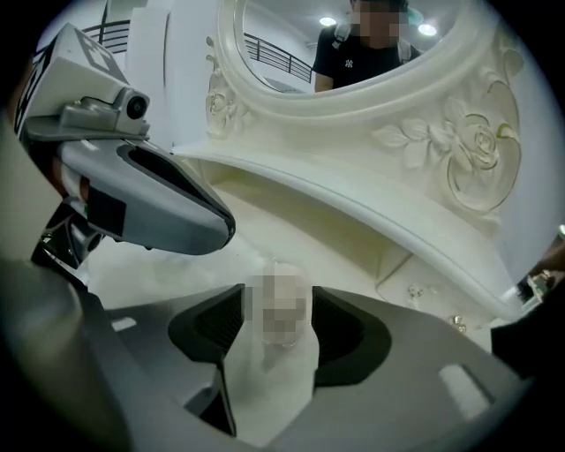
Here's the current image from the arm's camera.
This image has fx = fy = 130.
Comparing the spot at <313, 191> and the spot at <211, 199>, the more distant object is the spot at <313, 191>.
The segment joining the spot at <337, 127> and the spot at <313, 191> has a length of 4.9 in.
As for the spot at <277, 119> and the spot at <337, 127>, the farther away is the spot at <277, 119>.
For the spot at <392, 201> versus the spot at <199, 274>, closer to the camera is the spot at <392, 201>.
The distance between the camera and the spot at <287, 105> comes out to 6.8 in.
